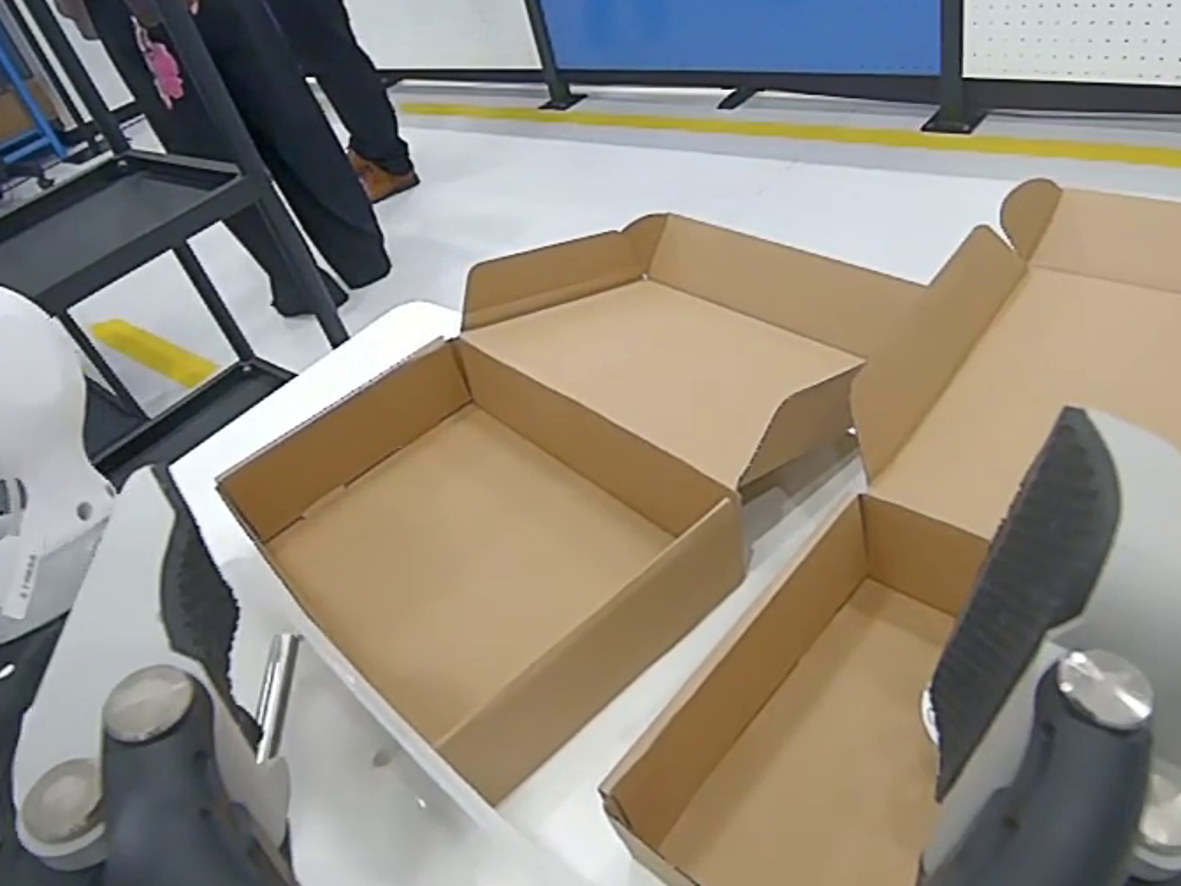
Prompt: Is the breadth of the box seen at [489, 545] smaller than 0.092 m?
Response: no

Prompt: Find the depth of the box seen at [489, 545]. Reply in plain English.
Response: Along the camera's viewing axis, the box seen at [489, 545] is 0.561 m out.

